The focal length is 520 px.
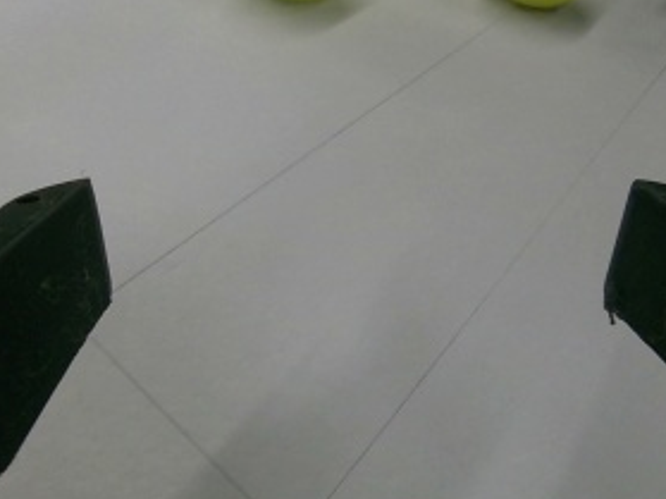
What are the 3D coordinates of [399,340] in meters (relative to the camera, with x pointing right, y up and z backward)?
(0.020, -0.027, -0.158)

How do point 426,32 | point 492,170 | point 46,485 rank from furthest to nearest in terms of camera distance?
point 426,32 > point 492,170 > point 46,485

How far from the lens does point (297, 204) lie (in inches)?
7.57

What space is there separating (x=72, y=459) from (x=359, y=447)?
0.234ft

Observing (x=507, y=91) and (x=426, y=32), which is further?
(x=426, y=32)

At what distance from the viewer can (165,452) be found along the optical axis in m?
0.13

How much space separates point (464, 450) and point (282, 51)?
0.21 m

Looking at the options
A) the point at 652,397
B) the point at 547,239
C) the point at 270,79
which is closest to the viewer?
the point at 652,397

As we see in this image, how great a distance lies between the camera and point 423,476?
132 mm

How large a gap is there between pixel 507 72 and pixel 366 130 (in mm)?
96

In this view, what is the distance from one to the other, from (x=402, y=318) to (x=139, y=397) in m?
0.08

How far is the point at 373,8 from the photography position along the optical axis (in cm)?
30.6

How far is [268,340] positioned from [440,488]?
61 mm

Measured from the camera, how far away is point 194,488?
12.5cm

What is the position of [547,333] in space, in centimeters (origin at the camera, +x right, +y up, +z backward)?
(6.8, -2.6, -16.5)

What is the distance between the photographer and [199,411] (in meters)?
0.14

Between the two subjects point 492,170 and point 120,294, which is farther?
point 492,170

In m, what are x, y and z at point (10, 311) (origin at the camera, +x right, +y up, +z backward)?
(-0.042, -0.008, -0.066)

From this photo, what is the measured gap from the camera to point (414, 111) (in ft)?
0.79

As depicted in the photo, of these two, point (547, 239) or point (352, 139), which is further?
point (352, 139)

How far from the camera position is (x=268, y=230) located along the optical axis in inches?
7.19

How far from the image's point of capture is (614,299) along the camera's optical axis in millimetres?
90

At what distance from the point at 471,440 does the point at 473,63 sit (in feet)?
0.67
